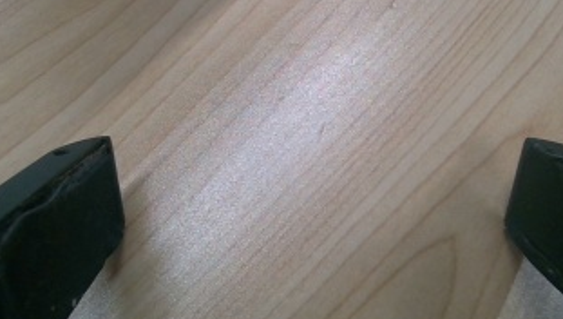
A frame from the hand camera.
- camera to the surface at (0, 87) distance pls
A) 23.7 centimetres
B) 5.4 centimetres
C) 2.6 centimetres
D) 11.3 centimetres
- D
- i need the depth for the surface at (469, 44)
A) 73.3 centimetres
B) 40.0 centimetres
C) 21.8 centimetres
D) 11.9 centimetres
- D
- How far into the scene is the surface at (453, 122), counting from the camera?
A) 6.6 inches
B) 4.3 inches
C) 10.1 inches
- B
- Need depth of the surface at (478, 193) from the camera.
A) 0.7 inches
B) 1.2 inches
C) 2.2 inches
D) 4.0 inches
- D
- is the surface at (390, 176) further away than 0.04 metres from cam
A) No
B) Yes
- B
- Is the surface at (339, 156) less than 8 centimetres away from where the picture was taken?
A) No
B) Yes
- A
